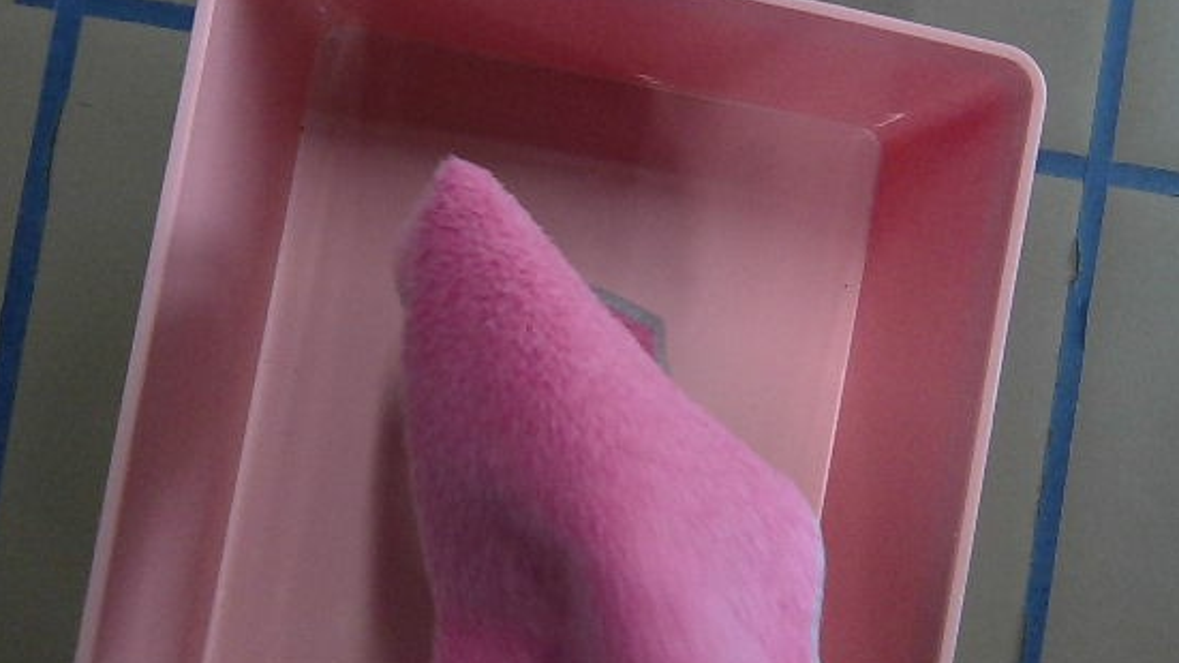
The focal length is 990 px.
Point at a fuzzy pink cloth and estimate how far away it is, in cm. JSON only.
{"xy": [583, 540], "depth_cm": 19.5}
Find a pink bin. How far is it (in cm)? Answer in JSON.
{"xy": [242, 285], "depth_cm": 34.1}
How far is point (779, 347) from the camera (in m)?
0.390
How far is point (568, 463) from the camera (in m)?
0.203
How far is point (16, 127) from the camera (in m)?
0.364
